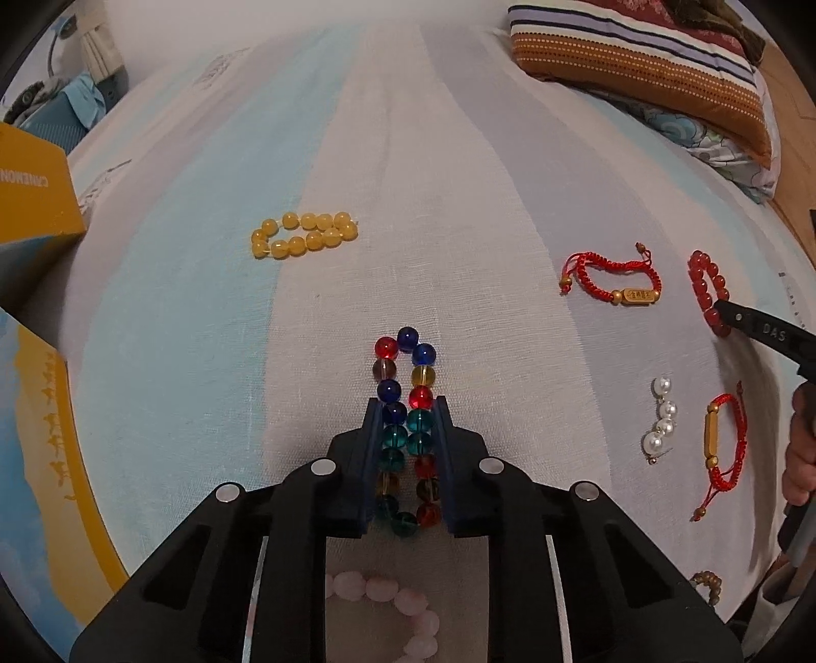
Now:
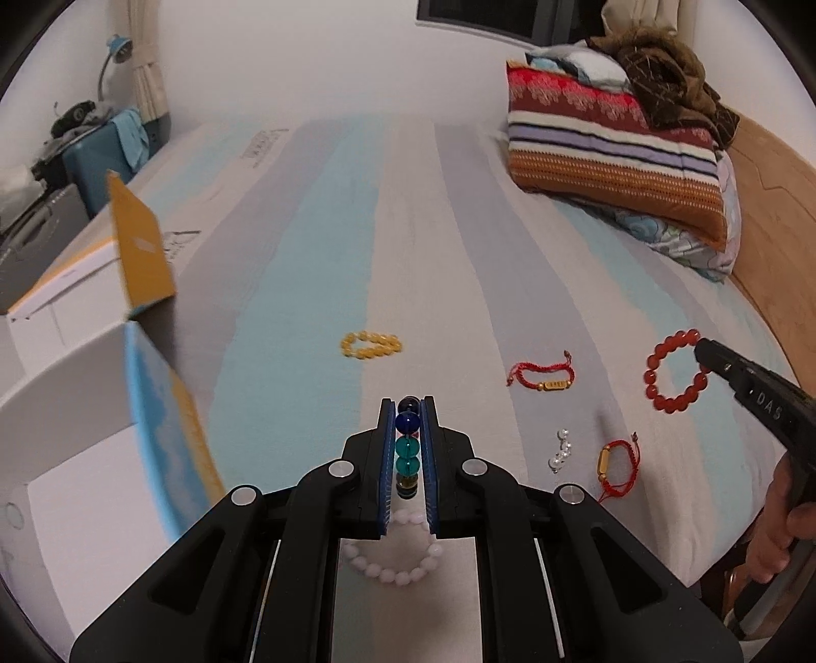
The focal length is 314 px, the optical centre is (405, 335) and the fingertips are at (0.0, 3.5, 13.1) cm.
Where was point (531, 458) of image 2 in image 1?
[613, 427]
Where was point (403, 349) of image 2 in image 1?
[360, 234]
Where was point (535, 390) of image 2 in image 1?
[608, 303]
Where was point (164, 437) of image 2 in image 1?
out of view
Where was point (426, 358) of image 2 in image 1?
[407, 250]
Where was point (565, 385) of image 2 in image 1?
[651, 297]
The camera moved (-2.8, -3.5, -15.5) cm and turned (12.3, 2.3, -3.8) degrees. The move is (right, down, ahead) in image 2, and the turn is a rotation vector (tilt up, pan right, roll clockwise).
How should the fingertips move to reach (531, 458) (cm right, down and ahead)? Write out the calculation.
In image 1: (613, 427)
Lens distortion: too large to triangulate
Estimated depth ≈ 26.2 cm
Right of the camera ≈ 11.8 cm
Down from the camera ≈ 11.5 cm
Offset = (right, down, depth) − fingertips = (11.8, 11.5, 26.2) − (0.0, 3.5, 13.1) = (11.8, 8.0, 13.1) cm
Is that point where the fingertips would close? no
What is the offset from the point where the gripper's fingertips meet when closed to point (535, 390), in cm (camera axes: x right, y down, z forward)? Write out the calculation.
In image 1: (608, 303)
Lens distortion: too large to triangulate
Estimated depth ≈ 31.0 cm
Right of the camera ≈ 13.8 cm
Down from the camera ≈ 5.8 cm
Offset = (right, down, depth) − fingertips = (13.8, 5.8, 31.0) − (0.0, 3.5, 13.1) = (13.8, 2.3, 17.9) cm
Is that point where the fingertips would close? no
